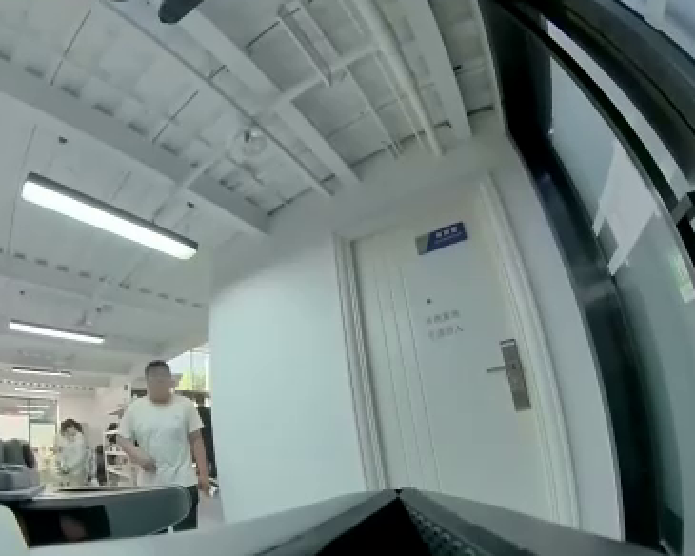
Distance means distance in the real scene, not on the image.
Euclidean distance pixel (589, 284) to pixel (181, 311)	4.33 metres.
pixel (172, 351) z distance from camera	4.14 metres.
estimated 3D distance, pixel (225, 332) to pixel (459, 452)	2.01 metres.
